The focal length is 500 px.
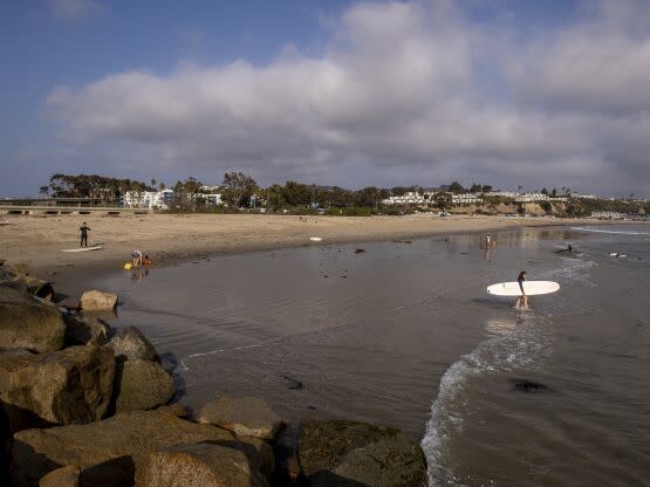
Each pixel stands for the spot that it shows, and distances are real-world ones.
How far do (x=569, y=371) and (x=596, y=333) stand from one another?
4.18m

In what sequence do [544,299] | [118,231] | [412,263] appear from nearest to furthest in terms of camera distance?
[544,299], [412,263], [118,231]

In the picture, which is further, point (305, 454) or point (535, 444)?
point (535, 444)

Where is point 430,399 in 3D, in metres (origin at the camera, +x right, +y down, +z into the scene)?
(1.94, 2.88, 9.02)

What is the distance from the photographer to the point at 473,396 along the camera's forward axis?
9.15 m

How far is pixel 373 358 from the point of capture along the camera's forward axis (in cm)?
1134

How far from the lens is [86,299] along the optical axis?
15.7 meters

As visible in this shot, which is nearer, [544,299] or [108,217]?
[544,299]

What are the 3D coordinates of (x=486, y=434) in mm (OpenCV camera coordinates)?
(2539, 3010, 7643)

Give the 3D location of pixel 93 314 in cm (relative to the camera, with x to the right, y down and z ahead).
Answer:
(-697, 216, 1524)

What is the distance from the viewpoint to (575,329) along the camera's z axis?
14582 mm

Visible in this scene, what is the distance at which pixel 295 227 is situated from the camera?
58014 mm

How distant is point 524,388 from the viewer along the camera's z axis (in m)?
9.70

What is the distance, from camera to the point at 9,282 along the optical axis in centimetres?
1257

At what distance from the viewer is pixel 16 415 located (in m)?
5.97

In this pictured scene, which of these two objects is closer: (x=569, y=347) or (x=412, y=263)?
(x=569, y=347)

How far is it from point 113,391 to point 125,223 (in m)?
43.4

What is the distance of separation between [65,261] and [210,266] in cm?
746

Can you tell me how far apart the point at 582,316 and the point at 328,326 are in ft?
28.5

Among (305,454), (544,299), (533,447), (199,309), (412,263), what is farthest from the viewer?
(412,263)

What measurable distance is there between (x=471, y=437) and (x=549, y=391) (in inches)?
115

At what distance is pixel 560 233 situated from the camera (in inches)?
3014

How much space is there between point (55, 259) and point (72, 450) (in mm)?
25548
